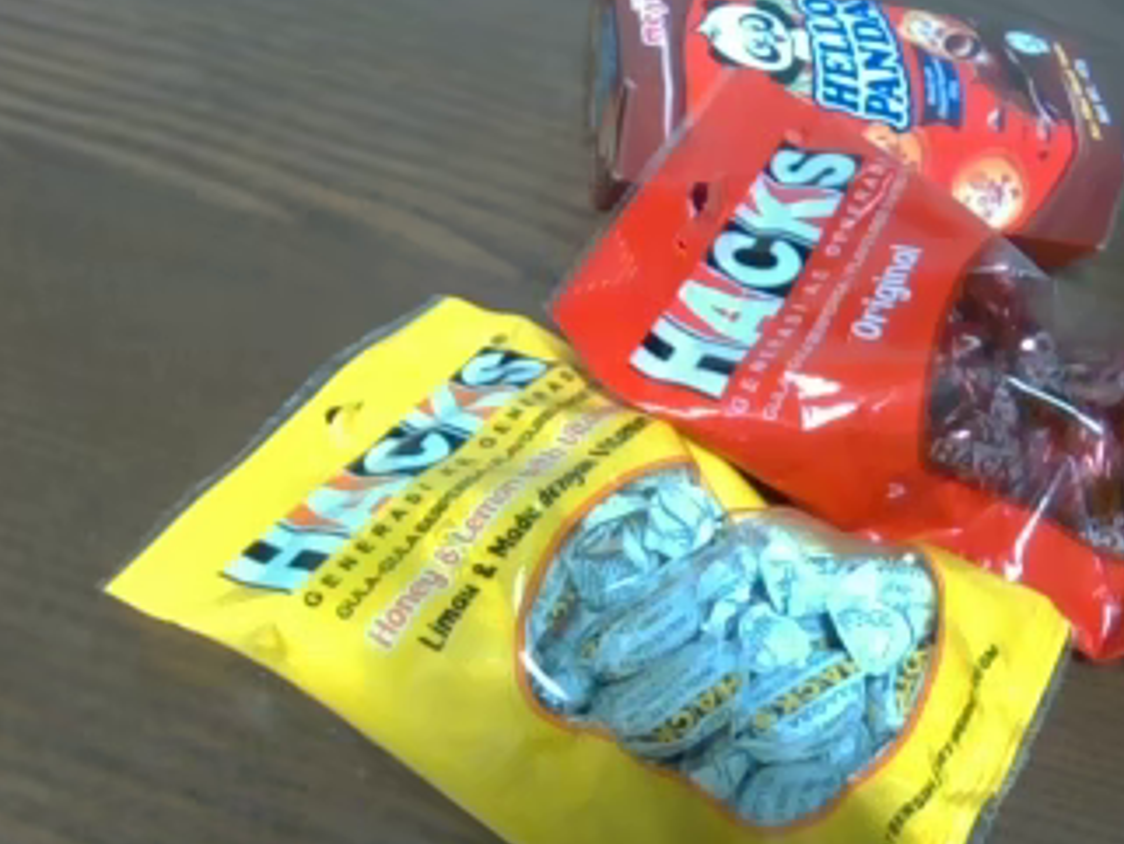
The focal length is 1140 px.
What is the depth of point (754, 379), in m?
0.238
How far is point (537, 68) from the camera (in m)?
0.352
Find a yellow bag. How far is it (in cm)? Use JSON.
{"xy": [716, 695], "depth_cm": 18.9}
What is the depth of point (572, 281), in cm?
24.6
